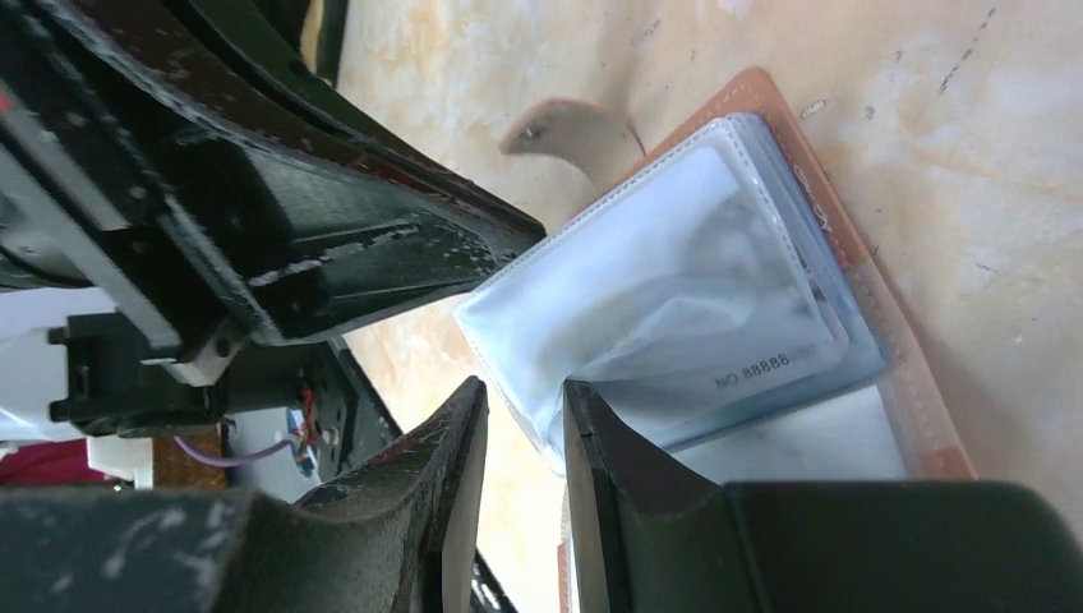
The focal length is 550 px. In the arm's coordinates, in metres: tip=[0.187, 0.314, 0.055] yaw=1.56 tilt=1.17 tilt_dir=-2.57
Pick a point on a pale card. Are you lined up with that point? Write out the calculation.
Pale card: at (757, 370)
Going straight down, the gripper lands at: (538, 385)
Gap right in the picture ≈ 0.052 m
Gap up in the picture ≈ 0.007 m
Picture right, in the arm's axes = (cos(yaw), sin(yaw)) = (cos(1.56), sin(1.56)) = (0.011, 1.000)
Picture up, in the arm's axes = (-sin(yaw), cos(yaw)) = (-1.000, 0.011)
Move = gap right × picture right + gap up × picture up = 0.052 × (0.011, 1.000) + 0.007 × (-1.000, 0.011) = (-0.006, 0.052) m
New position = tip + move = (0.187, 0.314) + (-0.006, 0.052) = (0.181, 0.366) m
Length of the move = √((-0.006)² + 0.052²) = 0.052 m
Lined up (within 0.02 m)? 0.052 ≥ 0.02, so no
